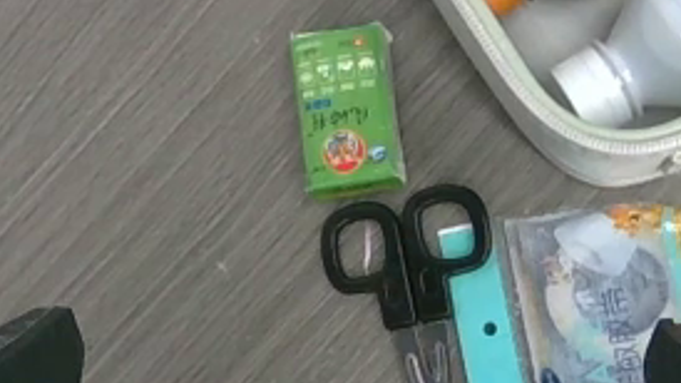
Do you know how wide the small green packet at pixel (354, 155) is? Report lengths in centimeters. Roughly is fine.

I'd say 3 centimeters.

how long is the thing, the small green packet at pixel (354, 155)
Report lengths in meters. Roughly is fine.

I'd put the small green packet at pixel (354, 155) at 0.06 meters.

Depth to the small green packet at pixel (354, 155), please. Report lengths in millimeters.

Its depth is about 344 millimeters.

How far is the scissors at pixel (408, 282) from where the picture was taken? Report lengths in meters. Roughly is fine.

The depth is 0.35 meters.

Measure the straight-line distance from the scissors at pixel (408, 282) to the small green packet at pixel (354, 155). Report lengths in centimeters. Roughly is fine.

Looks like 5 centimeters.

